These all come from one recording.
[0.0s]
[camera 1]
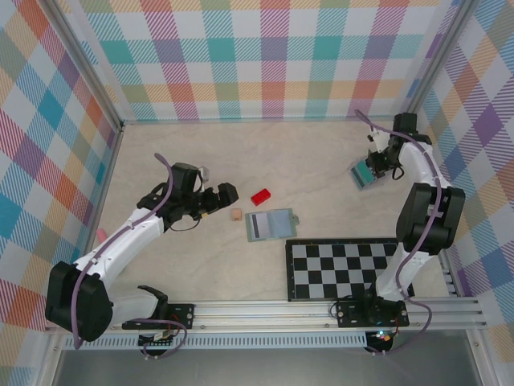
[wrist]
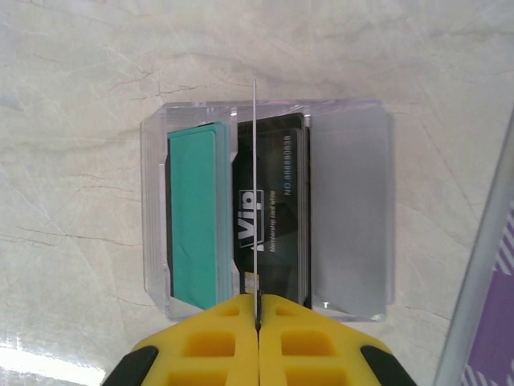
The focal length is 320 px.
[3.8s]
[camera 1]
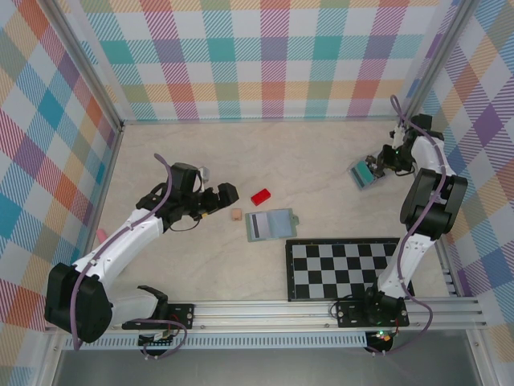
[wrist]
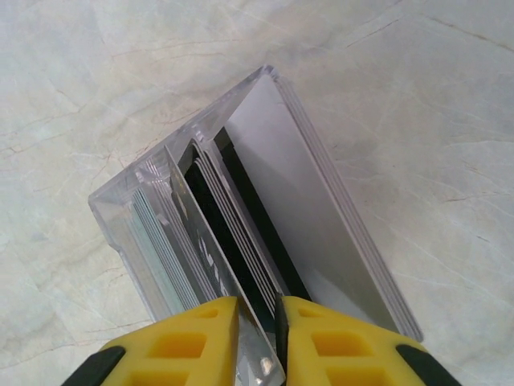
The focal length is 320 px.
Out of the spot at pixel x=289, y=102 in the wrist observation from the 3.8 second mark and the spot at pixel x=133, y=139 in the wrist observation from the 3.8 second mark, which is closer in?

The spot at pixel x=289, y=102 in the wrist observation from the 3.8 second mark.

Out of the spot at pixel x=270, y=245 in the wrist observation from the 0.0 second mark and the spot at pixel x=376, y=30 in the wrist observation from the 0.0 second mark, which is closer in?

The spot at pixel x=270, y=245 in the wrist observation from the 0.0 second mark.

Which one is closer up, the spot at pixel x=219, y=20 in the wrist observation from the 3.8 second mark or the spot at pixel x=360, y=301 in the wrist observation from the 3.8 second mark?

The spot at pixel x=360, y=301 in the wrist observation from the 3.8 second mark.

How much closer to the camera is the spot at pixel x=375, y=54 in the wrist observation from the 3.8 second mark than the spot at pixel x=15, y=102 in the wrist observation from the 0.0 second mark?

3.2cm.

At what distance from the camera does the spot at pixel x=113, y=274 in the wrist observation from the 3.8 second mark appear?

About 19.7cm.

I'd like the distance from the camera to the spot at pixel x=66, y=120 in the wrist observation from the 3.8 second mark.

About 19.5cm.

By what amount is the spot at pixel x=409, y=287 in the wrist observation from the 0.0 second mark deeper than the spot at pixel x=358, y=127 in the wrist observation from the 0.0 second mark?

About 7.8cm.

